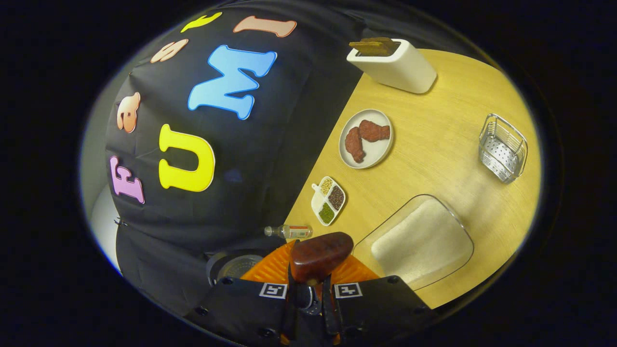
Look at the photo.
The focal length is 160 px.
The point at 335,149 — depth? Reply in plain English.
The point at 335,149 is at a depth of 60.7 cm.
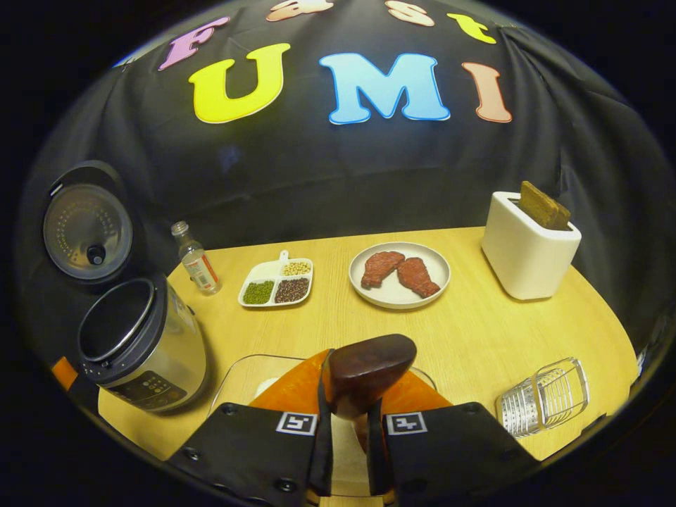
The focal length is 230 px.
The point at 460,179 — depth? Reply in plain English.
The point at 460,179 is at a depth of 67.5 cm.
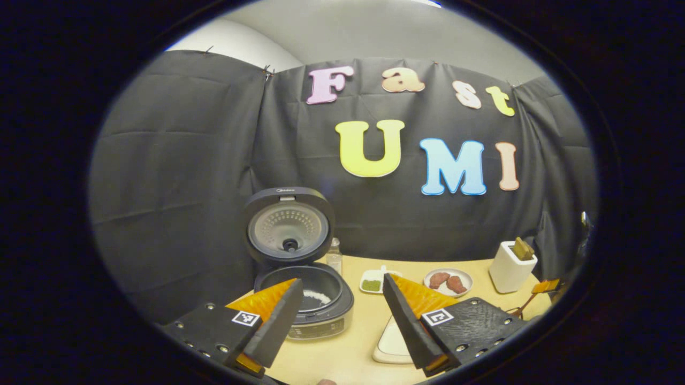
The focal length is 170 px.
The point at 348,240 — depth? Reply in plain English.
The point at 348,240 is at a depth of 88.6 cm.
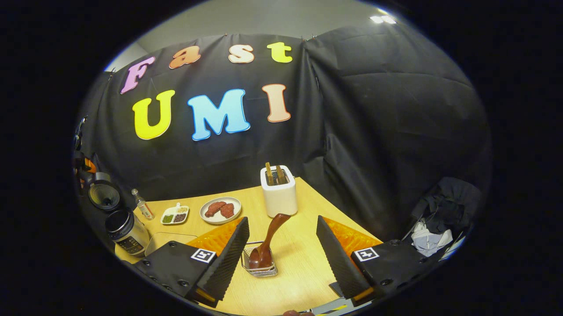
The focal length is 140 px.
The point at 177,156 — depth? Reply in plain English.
The point at 177,156 is at a depth of 70.6 cm.
